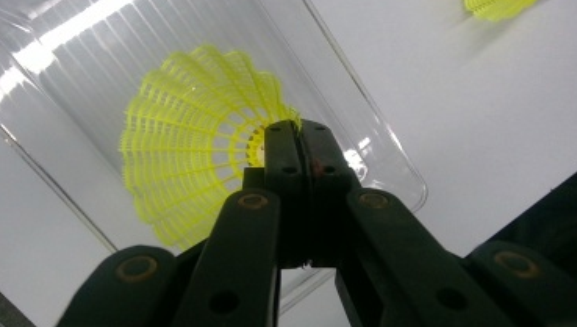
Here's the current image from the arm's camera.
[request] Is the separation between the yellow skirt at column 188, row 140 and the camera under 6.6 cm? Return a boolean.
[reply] False
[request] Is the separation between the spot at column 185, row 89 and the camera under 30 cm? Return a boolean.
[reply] True
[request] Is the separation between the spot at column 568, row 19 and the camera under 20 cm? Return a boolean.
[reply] False
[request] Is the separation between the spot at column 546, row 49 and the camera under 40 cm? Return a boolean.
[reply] True
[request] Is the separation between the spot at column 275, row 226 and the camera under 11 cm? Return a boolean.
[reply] True
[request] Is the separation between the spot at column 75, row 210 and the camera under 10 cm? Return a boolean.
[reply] False
